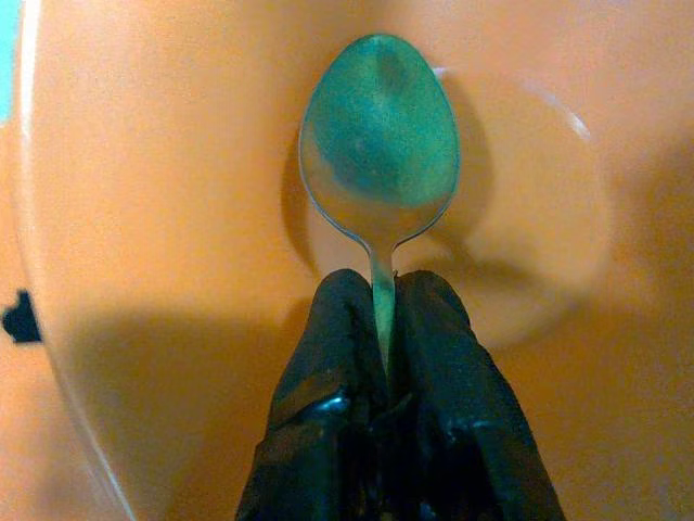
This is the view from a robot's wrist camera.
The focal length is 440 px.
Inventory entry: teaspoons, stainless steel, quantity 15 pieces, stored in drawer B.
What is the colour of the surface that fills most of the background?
Orange
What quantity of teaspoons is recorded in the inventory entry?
15 pieces
How much distance separates the camera from the metal spoon at (380, 135)? Roughly is fine. Answer in a sentence.
Looking through the camera, the metal spoon at (380, 135) is about 12 cm away.
Given the point at (599, 234) and the point at (221, 30), return the one farther from the camera. Answer in a sentence.
Of the point at (599, 234) and the point at (221, 30), the one with the larger depth is the point at (599, 234).
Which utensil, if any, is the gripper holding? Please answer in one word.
Spoon
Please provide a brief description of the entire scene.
Two black gripper fingers hold a shiny metal spoon by its handle, with the bowl of the spoon pointing towards the top of the image. Behind it is a smooth orange surface with a faint circular outline and several soft shadows. A teal patch is visible in the upper left corner, and a small dark object appears at the left edge.
